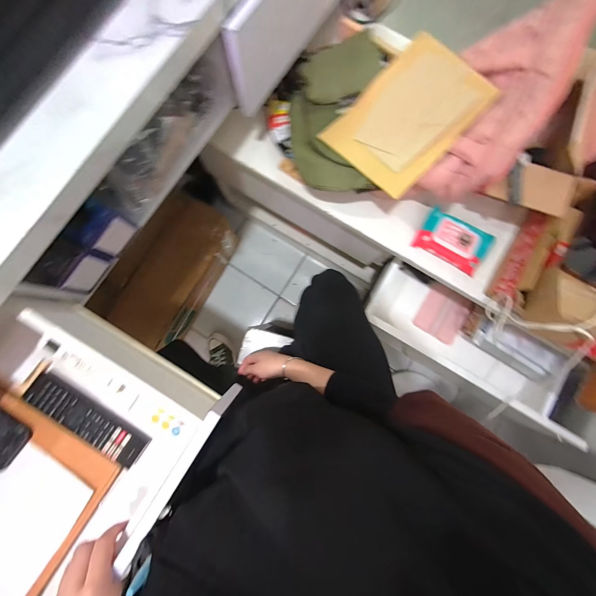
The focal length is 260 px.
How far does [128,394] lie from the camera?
1.245 feet

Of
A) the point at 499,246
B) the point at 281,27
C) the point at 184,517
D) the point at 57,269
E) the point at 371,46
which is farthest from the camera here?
the point at 499,246

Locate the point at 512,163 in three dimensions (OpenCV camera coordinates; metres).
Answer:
(0.374, -0.236, 0.459)

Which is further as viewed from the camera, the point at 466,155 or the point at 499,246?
the point at 499,246

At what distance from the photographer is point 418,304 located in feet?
2.423

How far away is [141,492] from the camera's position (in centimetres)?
39.4

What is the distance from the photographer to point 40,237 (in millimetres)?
302

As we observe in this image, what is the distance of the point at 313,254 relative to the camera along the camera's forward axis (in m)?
1.069

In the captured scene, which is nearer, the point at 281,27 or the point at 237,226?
the point at 281,27

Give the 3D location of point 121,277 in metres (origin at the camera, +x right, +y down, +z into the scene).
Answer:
(-0.525, -0.061, 0.781)

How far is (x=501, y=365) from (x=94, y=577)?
865 millimetres

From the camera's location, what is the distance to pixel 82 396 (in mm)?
395

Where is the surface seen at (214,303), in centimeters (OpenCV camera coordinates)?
(-34.3, 2.1, 107.3)

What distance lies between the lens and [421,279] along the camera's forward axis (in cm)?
72.3

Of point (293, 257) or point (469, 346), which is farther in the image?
point (293, 257)

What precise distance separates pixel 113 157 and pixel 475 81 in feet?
1.843

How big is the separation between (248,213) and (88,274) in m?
0.684

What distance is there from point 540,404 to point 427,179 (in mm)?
647

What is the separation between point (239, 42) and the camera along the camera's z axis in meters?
0.384

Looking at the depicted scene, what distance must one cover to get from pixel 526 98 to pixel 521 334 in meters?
0.506

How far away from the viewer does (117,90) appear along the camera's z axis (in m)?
0.309

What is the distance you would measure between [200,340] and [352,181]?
85.3 cm

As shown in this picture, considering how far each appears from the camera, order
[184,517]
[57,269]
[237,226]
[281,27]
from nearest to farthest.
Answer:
[184,517], [57,269], [281,27], [237,226]
